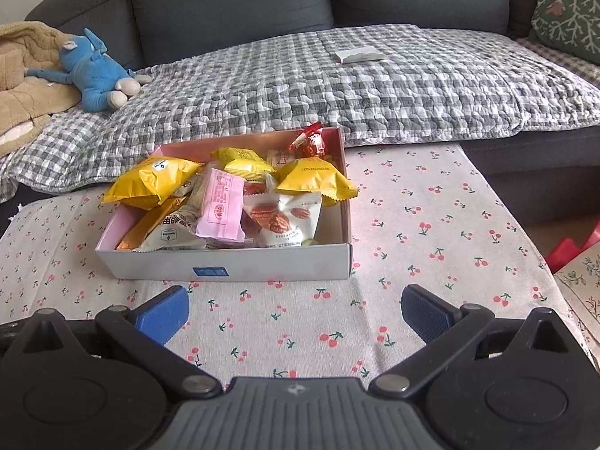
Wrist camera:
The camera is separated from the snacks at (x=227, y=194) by 28.1 centimeters.
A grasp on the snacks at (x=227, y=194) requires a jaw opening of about 3.5 centimeters.
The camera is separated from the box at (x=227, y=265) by 28.1 centimeters.
